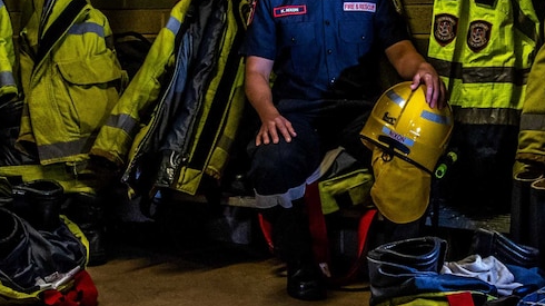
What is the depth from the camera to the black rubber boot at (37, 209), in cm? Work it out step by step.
Opposite edges: (10, 204), (63, 204)
Real span parallel to the image plane ≈ 19.3 cm
Span in the image = 63 − 10 = 53 px
Focal length ≈ 870 px
Distance = focal length × real span ÷ span in the image = 870 × 19.3 ÷ 53 = 316.8 cm
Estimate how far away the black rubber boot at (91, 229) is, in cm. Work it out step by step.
Opposite edges: (72, 193), (105, 262)
Real span parallel to the image plane ≈ 32.8 cm
Span in the image = √((105 − 72)² + (262 − 193)²) = 76 px
Distance = focal length × real span ÷ span in the image = 870 × 32.8 ÷ 76 = 375.5 cm
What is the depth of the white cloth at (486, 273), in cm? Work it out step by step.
Opposite edges: (445, 263), (518, 288)
Real span parallel to the image plane ≈ 21.1 cm
Span in the image = √((518 − 445)² + (288 − 263)²) = 77 px
Distance = focal length × real span ÷ span in the image = 870 × 21.1 ÷ 77 = 238.4 cm
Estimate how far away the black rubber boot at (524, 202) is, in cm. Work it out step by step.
Opposite edges: (529, 170), (517, 243)
Real span parallel to the image plane ≈ 22.3 cm
Span in the image = √((529 − 517)² + (243 − 170)²) = 74 px
Distance = focal length × real span ÷ span in the image = 870 × 22.3 ÷ 74 = 262.2 cm
